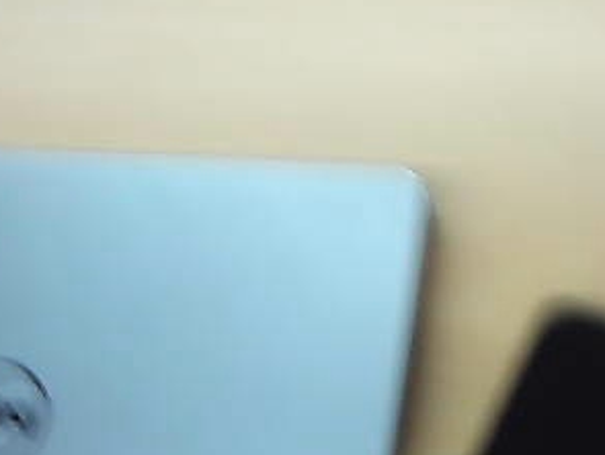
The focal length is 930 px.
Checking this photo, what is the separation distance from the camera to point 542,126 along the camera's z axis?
39.4cm

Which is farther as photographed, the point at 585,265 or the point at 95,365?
the point at 95,365

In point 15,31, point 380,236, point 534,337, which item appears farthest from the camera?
point 15,31

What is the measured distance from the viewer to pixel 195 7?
0.480 meters

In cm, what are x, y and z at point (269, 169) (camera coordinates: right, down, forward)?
(-1.4, -2.5, 40.3)

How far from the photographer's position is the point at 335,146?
1.385 feet

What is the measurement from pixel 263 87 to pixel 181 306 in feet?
0.389

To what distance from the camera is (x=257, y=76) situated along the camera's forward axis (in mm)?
451

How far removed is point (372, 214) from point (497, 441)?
0.340 ft

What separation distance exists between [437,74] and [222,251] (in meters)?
0.126

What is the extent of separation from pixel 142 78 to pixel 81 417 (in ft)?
0.568

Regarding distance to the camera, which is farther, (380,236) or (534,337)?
(380,236)

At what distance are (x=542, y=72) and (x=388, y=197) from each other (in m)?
0.093

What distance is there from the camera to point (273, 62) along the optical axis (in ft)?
1.480

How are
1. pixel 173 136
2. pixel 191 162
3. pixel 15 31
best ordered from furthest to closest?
pixel 15 31, pixel 173 136, pixel 191 162

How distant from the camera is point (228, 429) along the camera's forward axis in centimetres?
36.2

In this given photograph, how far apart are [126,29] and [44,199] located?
107 millimetres

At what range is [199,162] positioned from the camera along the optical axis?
416 millimetres

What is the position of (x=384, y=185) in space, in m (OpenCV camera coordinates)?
(0.034, -0.017, 0.382)

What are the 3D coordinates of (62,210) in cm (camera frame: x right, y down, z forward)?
(-10.5, -0.8, 42.8)

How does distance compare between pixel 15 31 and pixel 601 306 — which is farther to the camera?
pixel 15 31

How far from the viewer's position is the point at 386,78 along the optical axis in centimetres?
42.7

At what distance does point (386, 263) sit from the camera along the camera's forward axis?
0.369 metres
